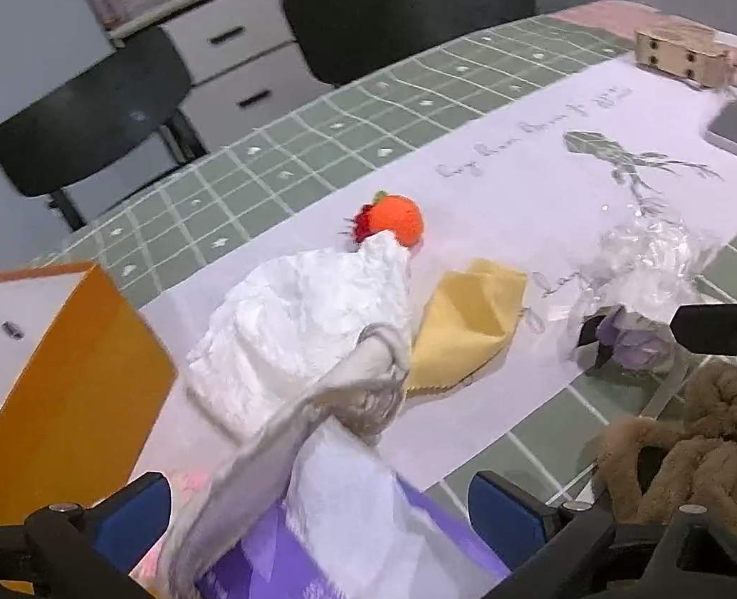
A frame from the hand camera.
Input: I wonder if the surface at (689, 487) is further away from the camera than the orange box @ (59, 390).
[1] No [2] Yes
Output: 1
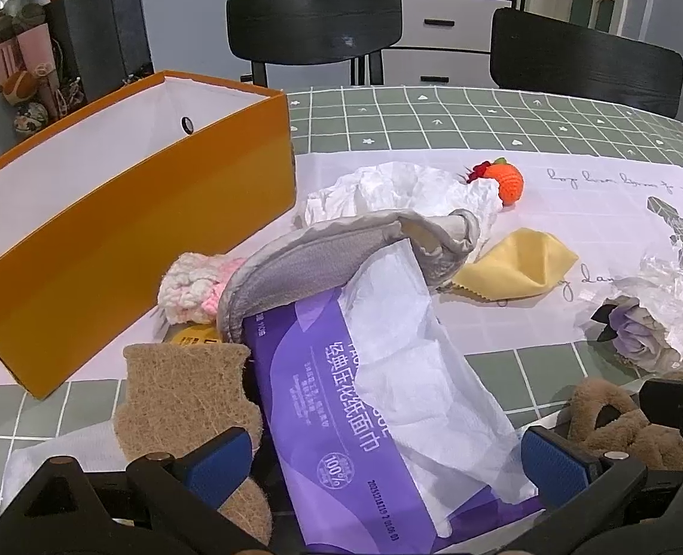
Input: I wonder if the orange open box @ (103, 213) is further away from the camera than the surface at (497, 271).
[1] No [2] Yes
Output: 1
